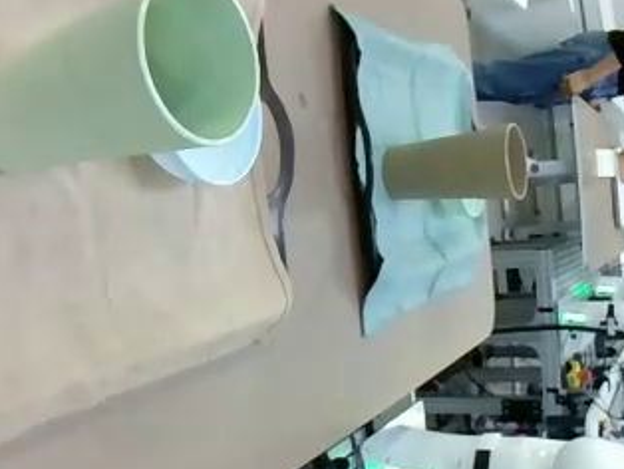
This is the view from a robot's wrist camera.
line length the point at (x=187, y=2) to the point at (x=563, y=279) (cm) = 276.2
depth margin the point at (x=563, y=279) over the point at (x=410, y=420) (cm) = 163.2
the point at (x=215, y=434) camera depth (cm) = 56.6
